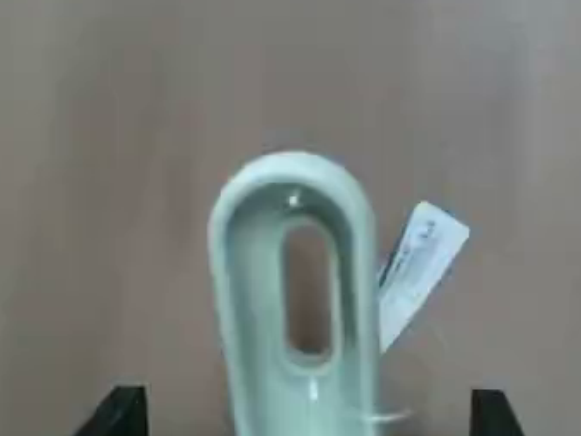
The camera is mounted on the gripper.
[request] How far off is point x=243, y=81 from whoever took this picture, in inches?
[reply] The depth is 8.5 inches.
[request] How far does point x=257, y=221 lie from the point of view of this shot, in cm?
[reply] The camera is 13.2 centimeters from point x=257, y=221.
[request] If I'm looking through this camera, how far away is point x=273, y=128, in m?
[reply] 0.215 meters from the camera.
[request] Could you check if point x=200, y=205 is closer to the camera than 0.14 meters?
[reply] no
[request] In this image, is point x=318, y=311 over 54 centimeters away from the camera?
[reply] no
